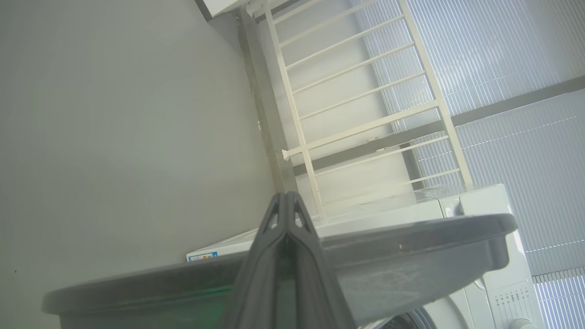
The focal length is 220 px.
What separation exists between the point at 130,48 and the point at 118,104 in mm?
224

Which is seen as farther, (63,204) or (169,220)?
(169,220)

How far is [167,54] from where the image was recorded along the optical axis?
0.829m

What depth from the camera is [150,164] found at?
2.056 ft

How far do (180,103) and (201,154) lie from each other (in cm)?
20.2

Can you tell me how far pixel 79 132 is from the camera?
0.487 meters

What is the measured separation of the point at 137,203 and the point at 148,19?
0.690 metres

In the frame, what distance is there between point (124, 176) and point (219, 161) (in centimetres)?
36.3

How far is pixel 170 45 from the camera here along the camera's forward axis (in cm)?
85.9

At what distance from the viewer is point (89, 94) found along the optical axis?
1.746 ft

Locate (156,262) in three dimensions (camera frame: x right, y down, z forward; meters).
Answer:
(-0.347, 0.259, 0.552)

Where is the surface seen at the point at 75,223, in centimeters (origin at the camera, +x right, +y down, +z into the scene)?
(-44.4, 12.9, 43.1)

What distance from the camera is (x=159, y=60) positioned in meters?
0.781

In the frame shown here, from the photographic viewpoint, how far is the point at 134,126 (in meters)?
0.615

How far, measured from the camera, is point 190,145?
78.2cm

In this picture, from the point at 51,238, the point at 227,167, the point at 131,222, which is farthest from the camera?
the point at 227,167

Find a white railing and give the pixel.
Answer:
(356, 91)

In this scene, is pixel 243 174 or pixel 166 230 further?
pixel 243 174
